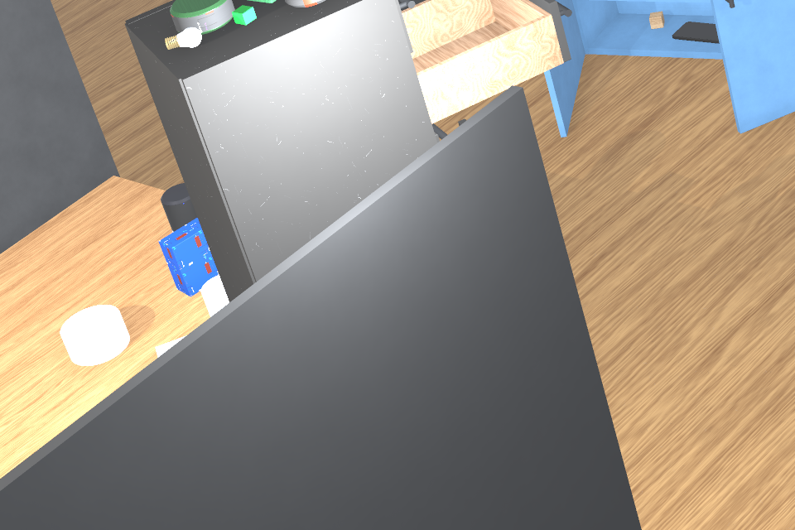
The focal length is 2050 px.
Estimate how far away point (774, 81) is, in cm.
455.3
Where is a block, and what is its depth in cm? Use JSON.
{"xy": [243, 15], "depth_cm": 276.4}
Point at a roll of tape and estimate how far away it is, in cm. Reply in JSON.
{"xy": [94, 334], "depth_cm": 326.4}
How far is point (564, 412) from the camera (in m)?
3.072
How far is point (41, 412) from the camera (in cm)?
320.4
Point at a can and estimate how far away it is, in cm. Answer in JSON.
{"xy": [201, 14], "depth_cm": 276.5}
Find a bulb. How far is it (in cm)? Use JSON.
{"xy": [185, 39], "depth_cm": 274.1}
